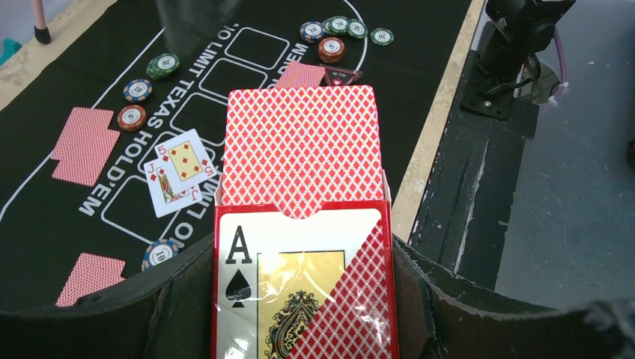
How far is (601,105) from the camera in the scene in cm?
49.0

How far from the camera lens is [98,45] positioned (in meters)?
0.542

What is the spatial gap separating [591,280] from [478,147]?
0.211 meters

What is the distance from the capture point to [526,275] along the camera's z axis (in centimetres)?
38.7

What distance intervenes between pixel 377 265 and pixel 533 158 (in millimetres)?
448

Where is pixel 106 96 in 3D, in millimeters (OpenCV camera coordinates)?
(-337, -134, 497)

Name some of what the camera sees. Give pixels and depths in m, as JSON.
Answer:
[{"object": "red card box", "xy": [299, 292], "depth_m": 0.108}, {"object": "pink-backed deck", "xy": [303, 149], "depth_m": 0.125}]

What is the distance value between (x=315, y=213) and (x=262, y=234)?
0.80 inches

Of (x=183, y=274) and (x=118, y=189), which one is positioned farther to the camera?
(x=118, y=189)

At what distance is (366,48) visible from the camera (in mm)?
541

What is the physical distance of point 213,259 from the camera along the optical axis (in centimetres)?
11.4

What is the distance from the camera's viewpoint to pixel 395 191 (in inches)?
17.26

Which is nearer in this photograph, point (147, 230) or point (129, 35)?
point (147, 230)

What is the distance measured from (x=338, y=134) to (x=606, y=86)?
599 millimetres

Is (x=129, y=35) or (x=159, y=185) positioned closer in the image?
(x=159, y=185)

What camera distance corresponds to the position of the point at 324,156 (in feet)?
0.409

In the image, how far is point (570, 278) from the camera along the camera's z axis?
38.6 centimetres

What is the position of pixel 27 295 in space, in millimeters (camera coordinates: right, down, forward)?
(-352, 135, 380)
